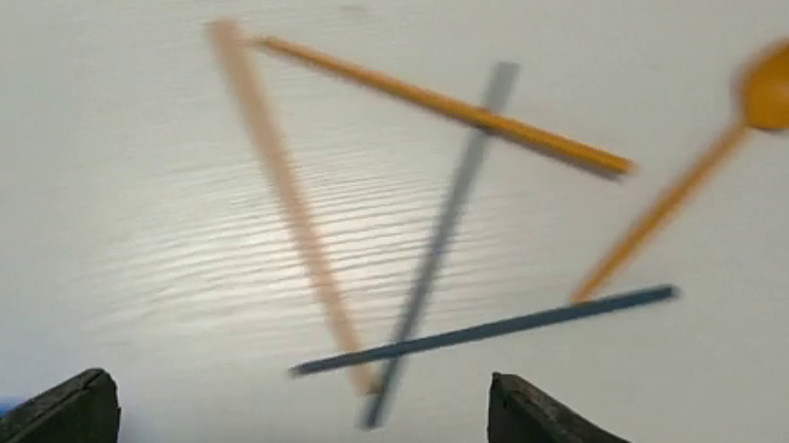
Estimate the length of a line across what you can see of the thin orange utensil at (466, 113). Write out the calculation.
Actual span ~ 19.2 cm
Endpoints: (256, 40), (632, 171)
Span in pixels = sqrt((632 - 256)**2 + (171 - 40)**2) = 398 px
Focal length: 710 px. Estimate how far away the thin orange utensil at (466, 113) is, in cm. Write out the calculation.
Distance from the camera = focal length * actual span / span in pixels = 710 * 19.2 / 398 = 34.3 cm
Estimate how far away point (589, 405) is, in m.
0.34
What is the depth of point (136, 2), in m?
0.34
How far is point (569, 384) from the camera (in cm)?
34.1
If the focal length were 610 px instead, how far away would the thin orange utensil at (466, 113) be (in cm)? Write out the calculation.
Distance from the camera = focal length * actual span / span in pixels = 610 * 19.2 / 398 = 29.4 cm
